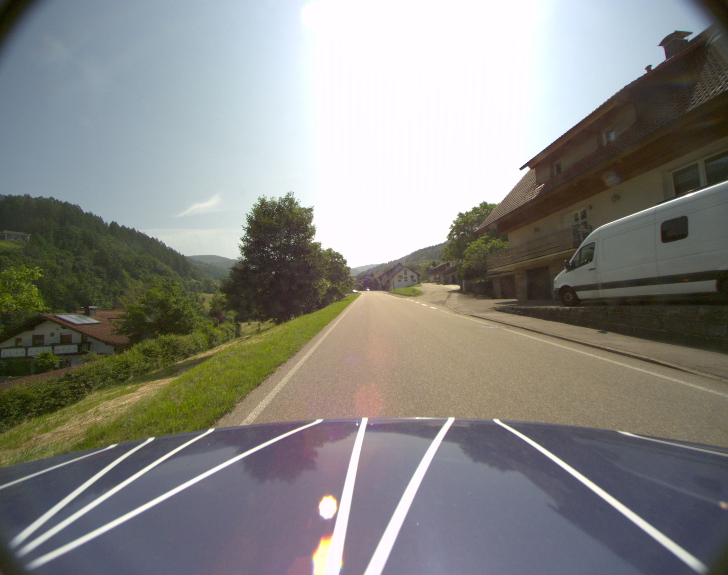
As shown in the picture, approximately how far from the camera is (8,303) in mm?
6307

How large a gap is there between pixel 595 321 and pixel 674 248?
258 centimetres

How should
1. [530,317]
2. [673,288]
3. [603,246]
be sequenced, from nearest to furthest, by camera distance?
[673,288], [603,246], [530,317]

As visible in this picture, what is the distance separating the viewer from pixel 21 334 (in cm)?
2616

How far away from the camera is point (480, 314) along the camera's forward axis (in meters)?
14.1

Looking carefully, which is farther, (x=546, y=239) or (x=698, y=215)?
(x=546, y=239)

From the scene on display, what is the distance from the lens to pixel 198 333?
28355 mm

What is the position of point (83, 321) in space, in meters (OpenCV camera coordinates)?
(-31.07, 3.45, 28.15)

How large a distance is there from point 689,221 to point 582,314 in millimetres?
3415

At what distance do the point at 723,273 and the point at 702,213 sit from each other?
1.36 m

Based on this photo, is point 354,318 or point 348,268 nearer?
point 354,318

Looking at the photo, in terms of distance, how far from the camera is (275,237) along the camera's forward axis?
19040 mm

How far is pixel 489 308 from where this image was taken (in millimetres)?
15519

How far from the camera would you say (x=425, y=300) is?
27.9 m

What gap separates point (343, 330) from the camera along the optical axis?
1056 centimetres

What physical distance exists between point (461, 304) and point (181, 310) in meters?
29.3

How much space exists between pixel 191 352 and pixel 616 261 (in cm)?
3112

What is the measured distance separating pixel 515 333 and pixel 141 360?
24770 millimetres

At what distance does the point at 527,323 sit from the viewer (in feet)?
33.2

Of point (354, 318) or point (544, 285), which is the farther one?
point (544, 285)

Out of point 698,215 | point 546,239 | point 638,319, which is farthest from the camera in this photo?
point 546,239

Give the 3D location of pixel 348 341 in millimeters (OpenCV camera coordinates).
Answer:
(-527, 1643, 8229)

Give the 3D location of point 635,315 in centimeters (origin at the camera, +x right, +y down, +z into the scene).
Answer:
(696, 66, 659)
